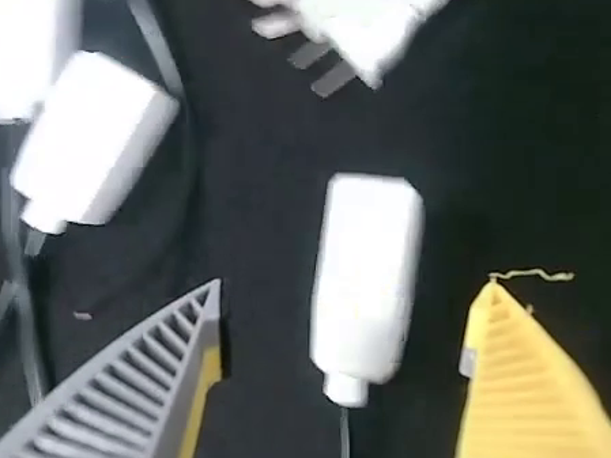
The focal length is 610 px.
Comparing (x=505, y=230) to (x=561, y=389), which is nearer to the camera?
(x=561, y=389)

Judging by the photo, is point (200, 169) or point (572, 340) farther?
point (200, 169)

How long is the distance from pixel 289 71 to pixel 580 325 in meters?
0.120

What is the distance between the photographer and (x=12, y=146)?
0.227 meters

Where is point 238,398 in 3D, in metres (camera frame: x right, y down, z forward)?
(-0.020, 0.051, 0.186)

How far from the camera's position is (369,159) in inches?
7.76

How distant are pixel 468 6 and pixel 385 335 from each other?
0.113 m

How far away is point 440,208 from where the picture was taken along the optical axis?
7.41 inches

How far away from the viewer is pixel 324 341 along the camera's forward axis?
0.170m

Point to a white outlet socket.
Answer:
(368, 279)

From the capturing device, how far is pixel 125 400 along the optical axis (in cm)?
9.4

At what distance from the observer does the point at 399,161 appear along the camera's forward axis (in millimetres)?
195

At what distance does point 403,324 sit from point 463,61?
0.088 m

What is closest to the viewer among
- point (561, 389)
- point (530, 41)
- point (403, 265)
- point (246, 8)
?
point (561, 389)

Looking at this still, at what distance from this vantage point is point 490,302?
4.91 inches

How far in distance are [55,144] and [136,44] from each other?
0.054 meters

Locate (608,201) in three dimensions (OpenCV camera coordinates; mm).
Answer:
(85, -8, 179)

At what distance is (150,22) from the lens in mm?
228
